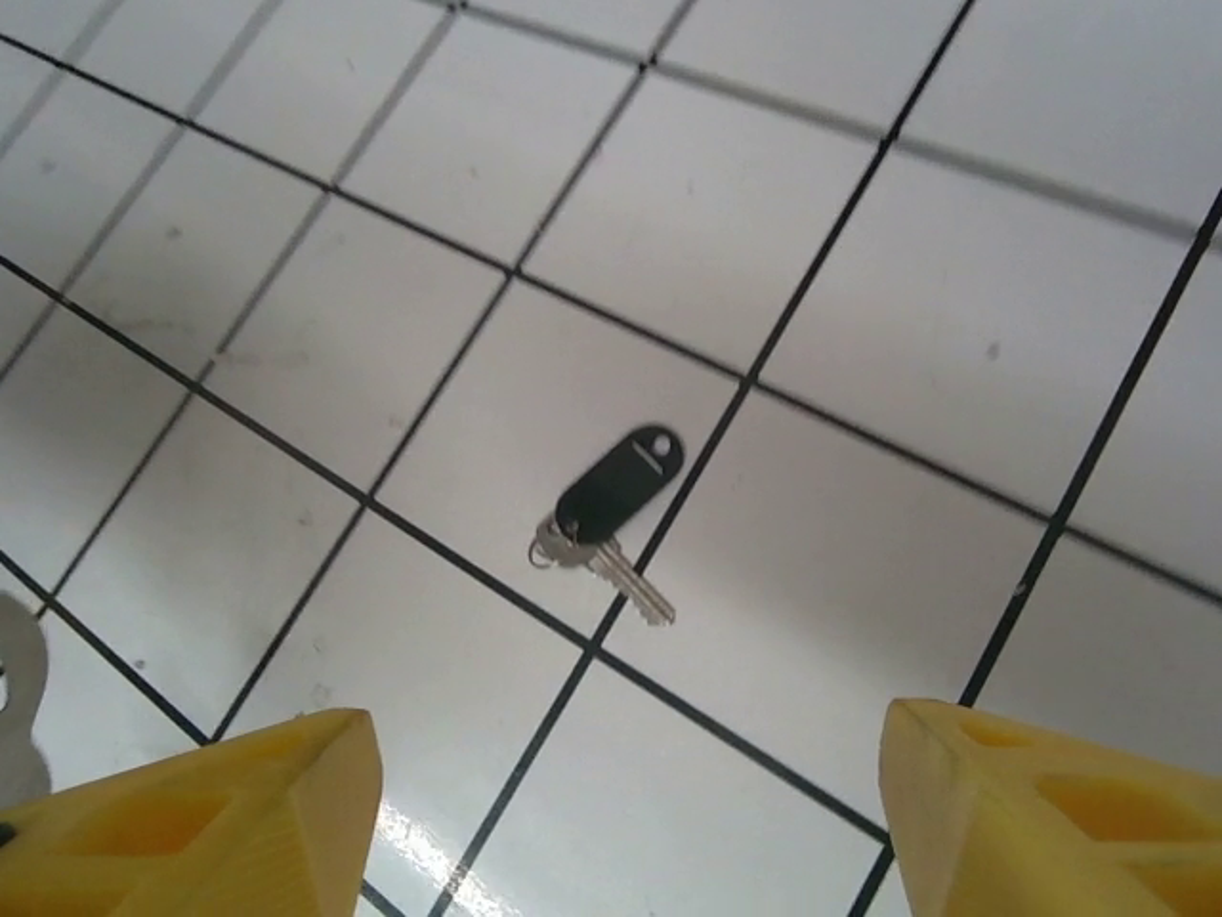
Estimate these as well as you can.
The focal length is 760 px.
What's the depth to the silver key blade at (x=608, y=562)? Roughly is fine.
24 cm
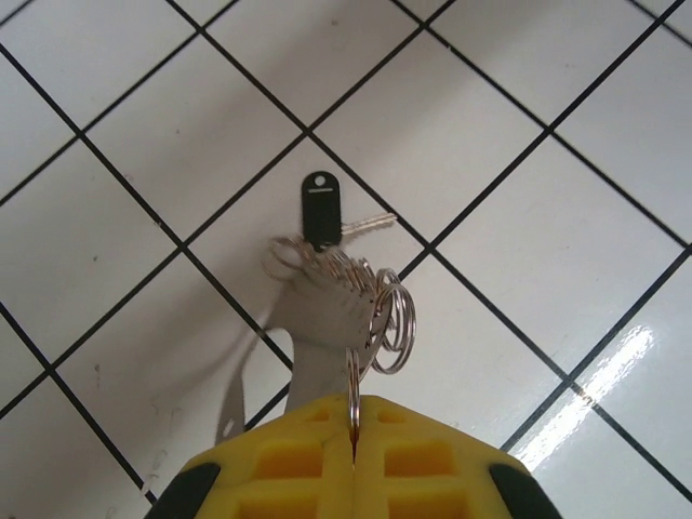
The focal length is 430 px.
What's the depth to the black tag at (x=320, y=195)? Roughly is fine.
25 cm
